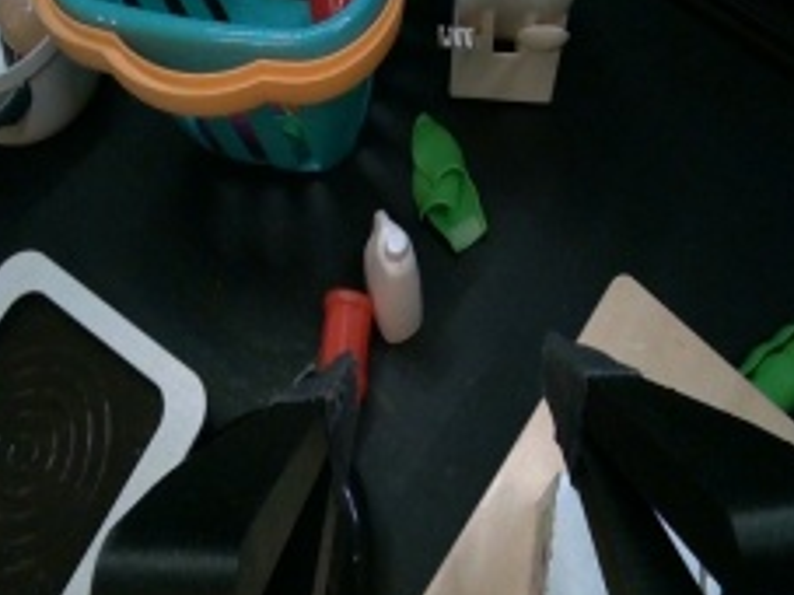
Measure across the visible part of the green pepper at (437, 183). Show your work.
Real span ≈ 3.8 cm
Endpoints: (414, 193), (466, 172)
Apparent span = √((466 - 414)² + (193 - 172)²) = 56 px
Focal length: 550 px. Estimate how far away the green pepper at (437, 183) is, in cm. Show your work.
Depth = focal length · real span / apparent span = 550 · 3.8 / 56 = 37.3 cm
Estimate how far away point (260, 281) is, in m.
0.38
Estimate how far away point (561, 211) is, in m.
0.39
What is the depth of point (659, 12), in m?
0.46
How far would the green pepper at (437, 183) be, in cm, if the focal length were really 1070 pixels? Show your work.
Depth = focal length · real span / apparent span = 1070 · 3.8 / 56 = 72.6 cm
